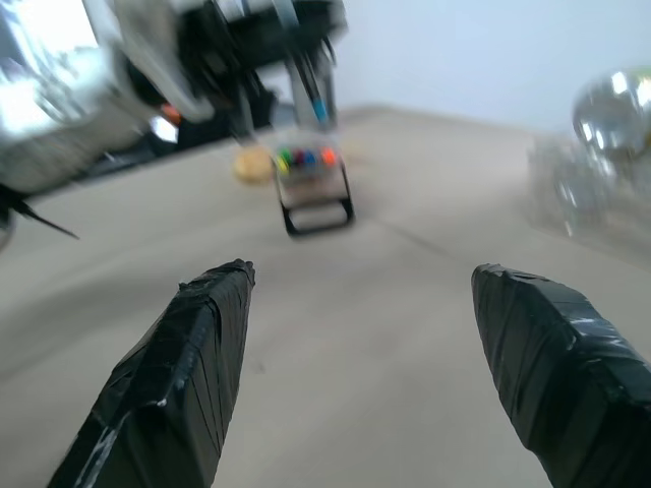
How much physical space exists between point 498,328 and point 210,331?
59 millimetres

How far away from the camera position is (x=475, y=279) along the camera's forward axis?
10.2 centimetres

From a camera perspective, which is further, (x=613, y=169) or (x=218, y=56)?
(x=613, y=169)

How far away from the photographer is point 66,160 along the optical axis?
277 millimetres

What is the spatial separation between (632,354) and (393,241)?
13.54 inches

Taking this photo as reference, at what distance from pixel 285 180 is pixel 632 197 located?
0.315 meters

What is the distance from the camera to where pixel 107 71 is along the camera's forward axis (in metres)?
0.245

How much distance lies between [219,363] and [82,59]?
26.2 cm

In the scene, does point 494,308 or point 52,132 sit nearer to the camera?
point 494,308

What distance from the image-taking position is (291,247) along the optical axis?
42.1cm

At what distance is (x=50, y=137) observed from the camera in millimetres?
265

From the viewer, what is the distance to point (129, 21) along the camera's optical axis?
0.210 metres

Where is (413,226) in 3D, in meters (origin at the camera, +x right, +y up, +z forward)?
(0.094, 0.020, 0.421)

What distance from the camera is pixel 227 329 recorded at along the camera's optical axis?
0.257ft

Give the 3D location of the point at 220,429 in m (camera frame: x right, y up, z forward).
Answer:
(-0.019, -0.034, 0.074)

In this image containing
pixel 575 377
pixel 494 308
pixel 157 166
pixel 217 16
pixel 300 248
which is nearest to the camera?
pixel 575 377

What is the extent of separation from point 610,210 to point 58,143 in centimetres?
43.9

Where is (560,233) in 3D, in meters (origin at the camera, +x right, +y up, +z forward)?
(0.221, 0.012, 0.373)

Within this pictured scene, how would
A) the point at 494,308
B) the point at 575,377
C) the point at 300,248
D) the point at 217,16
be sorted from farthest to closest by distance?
the point at 300,248
the point at 217,16
the point at 494,308
the point at 575,377

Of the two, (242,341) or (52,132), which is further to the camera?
(52,132)

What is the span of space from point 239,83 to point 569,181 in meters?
0.299

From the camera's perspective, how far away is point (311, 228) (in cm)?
43.1

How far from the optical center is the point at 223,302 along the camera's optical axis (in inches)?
3.08
